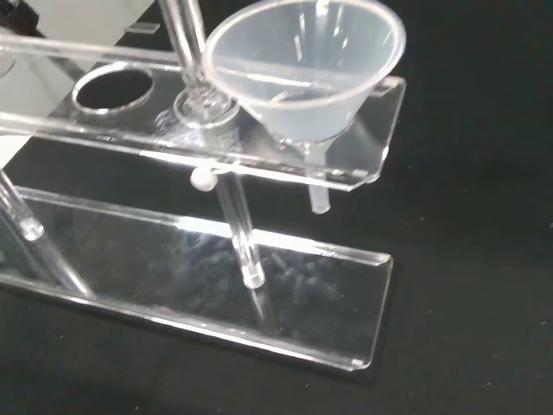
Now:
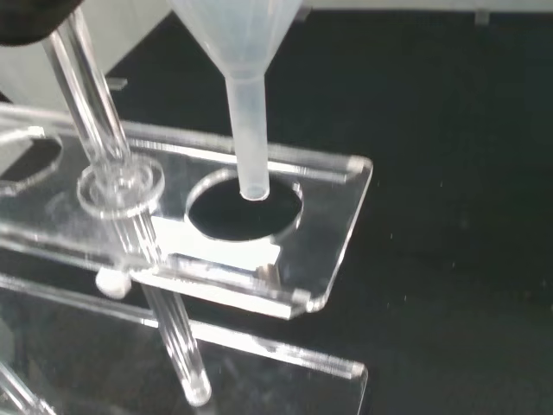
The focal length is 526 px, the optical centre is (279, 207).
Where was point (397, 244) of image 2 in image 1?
[416, 158]
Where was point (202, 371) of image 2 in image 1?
[258, 262]
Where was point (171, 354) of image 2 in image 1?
[236, 245]
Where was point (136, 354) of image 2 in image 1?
[199, 252]
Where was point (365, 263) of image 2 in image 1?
[388, 175]
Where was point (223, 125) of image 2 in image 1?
hidden
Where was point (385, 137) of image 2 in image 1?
[405, 63]
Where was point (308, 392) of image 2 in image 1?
[343, 277]
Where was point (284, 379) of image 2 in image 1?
[323, 268]
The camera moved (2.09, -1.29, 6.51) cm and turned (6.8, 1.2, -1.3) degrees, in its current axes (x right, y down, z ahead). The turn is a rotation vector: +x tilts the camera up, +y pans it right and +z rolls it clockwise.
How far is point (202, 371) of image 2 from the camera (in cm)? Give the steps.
Match in image 1: (258, 262)
Lens distortion: small
Without the rotation = (258, 262) rotated by (-6.8, -1.2, 1.3) degrees = (244, 326)
Disparity in y = 326 - 371 = -45 px
Pixels from centre = 326 - 207 = 119 px
Depth = (focal length × move down - pixels from centre × move ahead) / disparity = (526 × (-1.29) - 119 × 6.51) / (-45) = (-678.54 - 774.69) / (-45) = -1453.23 / (-45) = 32.3 cm
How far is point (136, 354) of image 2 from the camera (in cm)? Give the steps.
Match in image 1: (199, 252)
Lens distortion: small
Without the rotation = (199, 252) rotated by (-6.8, -1.2, 1.3) degrees = (184, 314)
Disparity in x = 184 - 136 = 48 px
Pixels from centre = 184 - 279 = -95 px
Depth = (focal length × move right - pixels from centre × move ahead) / disparity = (526 × 2.09 - (-95) × 6.51) / 48 = (1099.34 - (-618.45)) / 48 = 1717.79 / 48 = 35.8 cm
